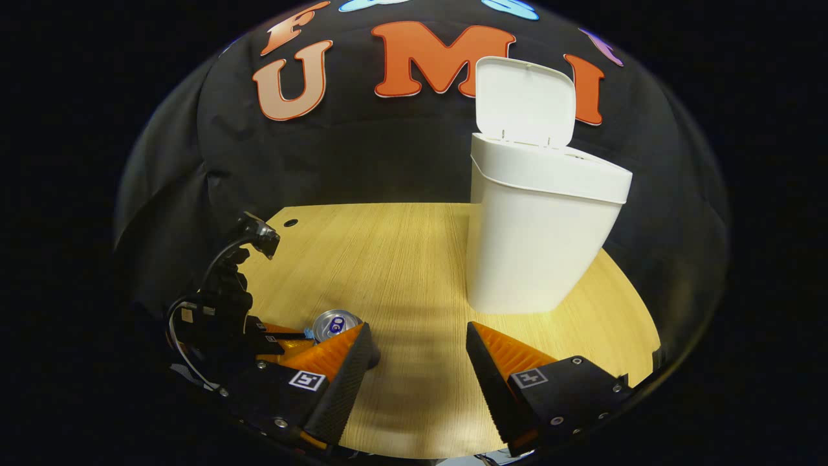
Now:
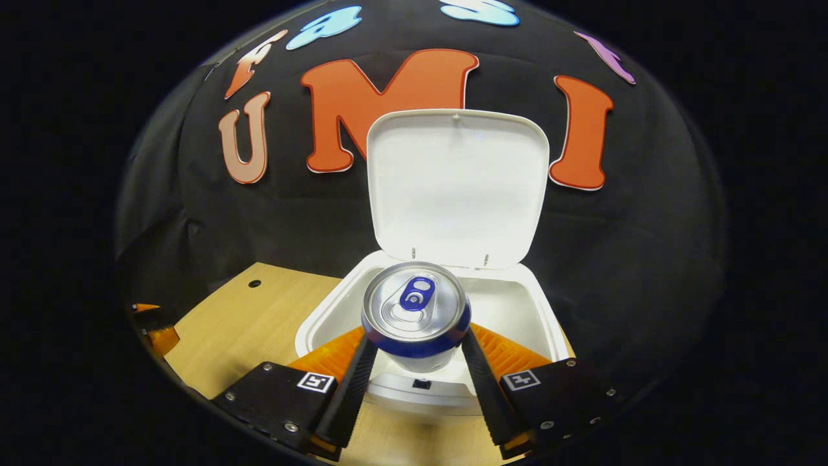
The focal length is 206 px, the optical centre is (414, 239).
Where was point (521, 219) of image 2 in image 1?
[560, 124]
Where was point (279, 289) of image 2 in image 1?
[322, 221]
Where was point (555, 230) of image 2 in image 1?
hidden
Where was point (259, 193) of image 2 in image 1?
[305, 126]
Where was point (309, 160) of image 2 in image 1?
[377, 87]
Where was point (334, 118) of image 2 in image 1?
[406, 58]
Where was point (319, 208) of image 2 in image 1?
[378, 131]
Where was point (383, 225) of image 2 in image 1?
[483, 118]
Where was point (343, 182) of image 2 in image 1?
[408, 106]
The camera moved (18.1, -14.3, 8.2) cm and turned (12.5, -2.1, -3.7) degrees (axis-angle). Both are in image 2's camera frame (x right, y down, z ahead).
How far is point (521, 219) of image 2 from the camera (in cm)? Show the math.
Match in image 1: (560, 124)
Lens distortion: too large to triangulate
Depth by eye: about 20.4 cm
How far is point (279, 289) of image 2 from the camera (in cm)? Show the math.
Match in image 1: (322, 221)
Lens distortion: too large to triangulate
Depth by eye: about 59.6 cm
